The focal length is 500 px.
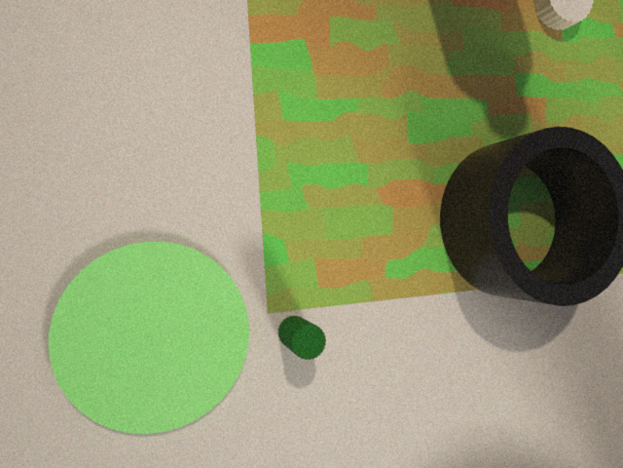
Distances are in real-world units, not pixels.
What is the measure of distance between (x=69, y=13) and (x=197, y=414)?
21.3cm

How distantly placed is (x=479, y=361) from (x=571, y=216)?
4.32 inches

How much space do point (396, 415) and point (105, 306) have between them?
0.176 meters

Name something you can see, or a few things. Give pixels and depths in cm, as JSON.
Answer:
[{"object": "coaster", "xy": [148, 337], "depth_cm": 25.1}, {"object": "cap", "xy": [302, 337], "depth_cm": 24.7}]

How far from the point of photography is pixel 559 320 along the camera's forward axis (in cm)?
33.1

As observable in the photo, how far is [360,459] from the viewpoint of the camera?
11.33 inches

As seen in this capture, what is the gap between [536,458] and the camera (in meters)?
0.324

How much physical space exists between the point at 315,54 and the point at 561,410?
279 mm

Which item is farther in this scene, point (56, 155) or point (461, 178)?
point (461, 178)

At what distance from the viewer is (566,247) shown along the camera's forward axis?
1.038 feet

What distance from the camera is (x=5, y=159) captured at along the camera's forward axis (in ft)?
0.778

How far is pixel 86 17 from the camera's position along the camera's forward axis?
24.9cm

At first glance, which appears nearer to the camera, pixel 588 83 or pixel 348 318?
pixel 348 318

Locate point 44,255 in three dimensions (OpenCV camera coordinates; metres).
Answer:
(-0.130, 0.011, 0.241)

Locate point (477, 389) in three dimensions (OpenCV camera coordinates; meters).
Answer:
(0.104, 0.098, 0.311)

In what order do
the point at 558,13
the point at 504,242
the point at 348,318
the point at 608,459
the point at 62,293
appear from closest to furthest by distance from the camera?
1. the point at 62,293
2. the point at 504,242
3. the point at 348,318
4. the point at 558,13
5. the point at 608,459

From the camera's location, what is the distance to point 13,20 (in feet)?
0.785

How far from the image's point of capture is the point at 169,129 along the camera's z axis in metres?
0.260
